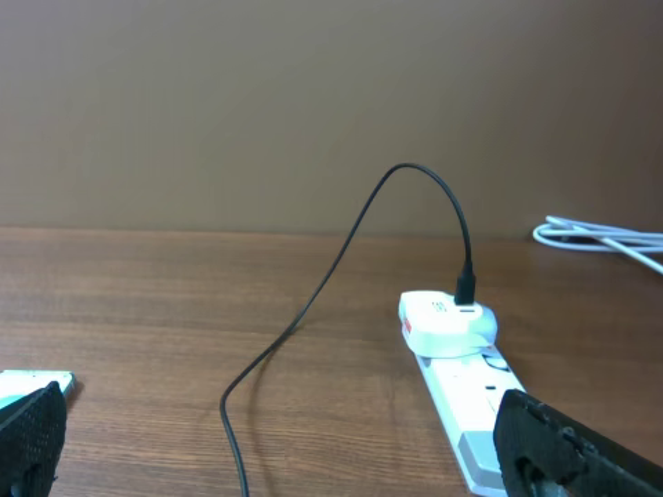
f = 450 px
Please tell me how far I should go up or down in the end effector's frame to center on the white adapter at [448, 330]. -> down 127 mm
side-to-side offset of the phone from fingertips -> left 212 mm
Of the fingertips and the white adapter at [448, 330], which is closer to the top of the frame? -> the white adapter at [448, 330]
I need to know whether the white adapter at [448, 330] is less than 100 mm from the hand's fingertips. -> no
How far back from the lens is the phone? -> 351 mm
